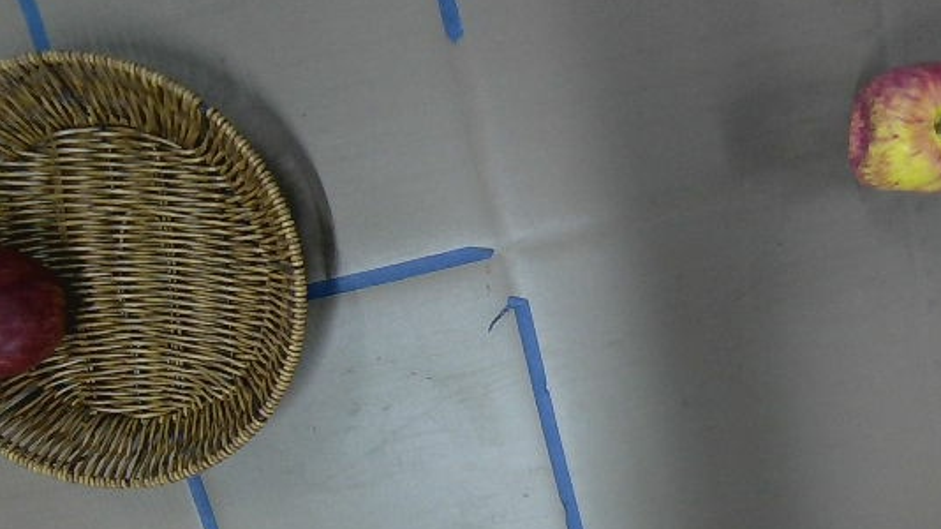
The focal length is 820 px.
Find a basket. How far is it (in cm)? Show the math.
Location: (133, 189)
Opposite edges: (152, 73), (152, 484)
Size in the image = 484 - 73 = 411 px
True size: about 23.9 cm
Distance from the camera = focal length * true size / size in the image = 820 * 23.9 / 411 = 47.7 cm
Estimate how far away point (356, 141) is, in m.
0.485
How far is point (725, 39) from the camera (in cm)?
46.5
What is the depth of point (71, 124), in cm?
48.0
